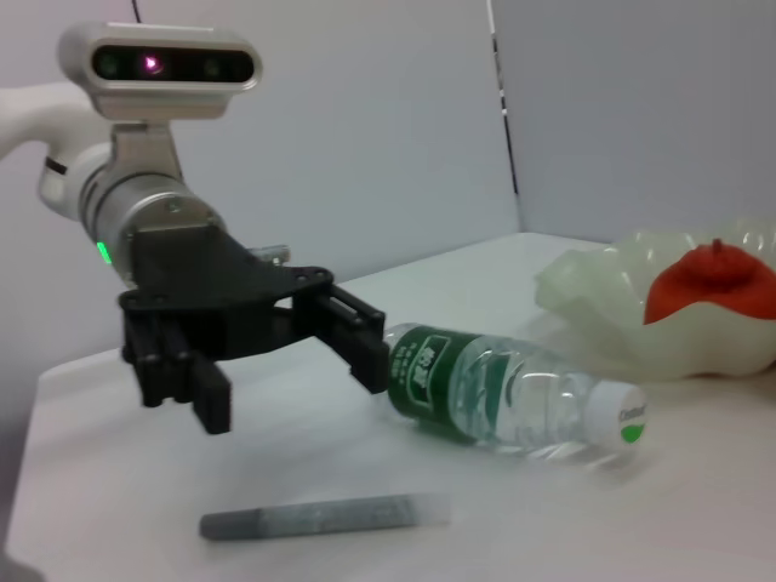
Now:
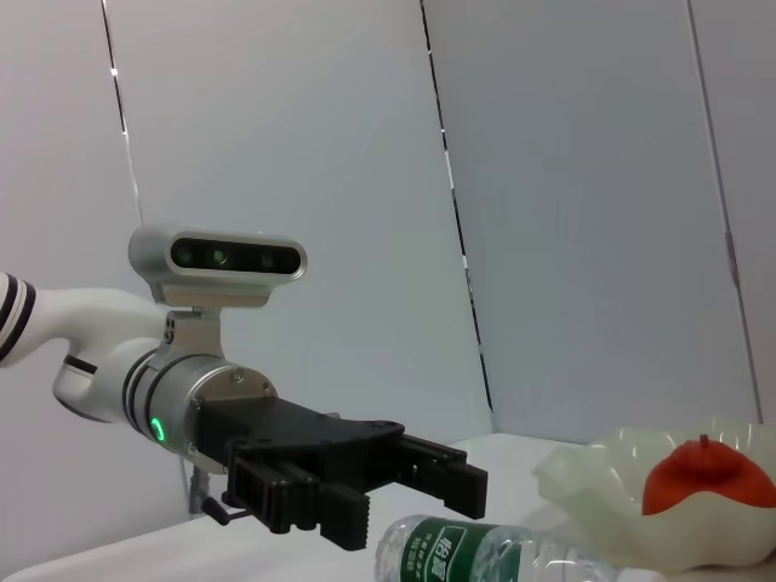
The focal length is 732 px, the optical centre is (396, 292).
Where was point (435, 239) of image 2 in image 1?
[460, 19]
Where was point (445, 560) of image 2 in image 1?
[427, 369]
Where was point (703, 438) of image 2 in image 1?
[716, 243]
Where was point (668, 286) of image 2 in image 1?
[710, 70]
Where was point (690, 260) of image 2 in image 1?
[737, 38]
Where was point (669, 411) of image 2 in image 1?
[698, 209]
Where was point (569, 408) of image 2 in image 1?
[595, 205]
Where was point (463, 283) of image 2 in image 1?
[491, 69]
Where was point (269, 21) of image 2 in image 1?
out of view
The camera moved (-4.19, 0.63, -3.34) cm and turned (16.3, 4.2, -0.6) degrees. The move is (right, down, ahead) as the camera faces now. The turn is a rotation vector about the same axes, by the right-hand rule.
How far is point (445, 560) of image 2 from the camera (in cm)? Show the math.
In image 1: (427, 369)
Lens distortion: small
Without the rotation = (427, 369) rotated by (-16.3, -4.2, 0.6) degrees = (371, 592)
Disparity in x = 371 - 445 = -74 px
Pixels from centre = 371 - 396 = -25 px
Depth = (focal length * move right - pixels from centre * move ahead) / disparity = (732 * (-4.19) - (-25) * (-3.34)) / (-74) = (-3067.08 - 83.5) / (-74) = -3150.58 / (-74) = 42.6 cm
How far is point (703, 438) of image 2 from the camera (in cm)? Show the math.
In image 1: (716, 243)
Lens distortion: small
Without the rotation = (716, 243) rotated by (-16.3, -4.2, 0.6) degrees = (659, 455)
Disparity in x = 659 - 703 = -44 px
Pixels from centre = 659 - 396 = 263 px
Depth = (focal length * move right - pixels from centre * move ahead) / disparity = (732 * (-4.19) - 263 * (-3.34)) / (-44) = (-3067.08 - (-878.42)) / (-44) = -2188.66 / (-44) = 49.7 cm
